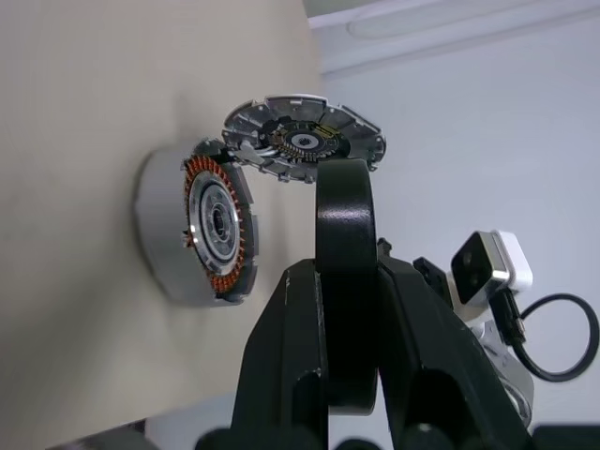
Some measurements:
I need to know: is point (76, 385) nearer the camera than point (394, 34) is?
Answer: yes
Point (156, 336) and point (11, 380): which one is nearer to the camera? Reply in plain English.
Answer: In this photo, of point (156, 336) and point (11, 380), the one closer to the camera is point (11, 380).
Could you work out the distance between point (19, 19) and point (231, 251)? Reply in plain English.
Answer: Point (231, 251) lies at a distance from point (19, 19) of about 5.3 inches.
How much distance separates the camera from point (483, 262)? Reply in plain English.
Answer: From the viewpoint of this photo, point (483, 262) is 9.4 inches away.
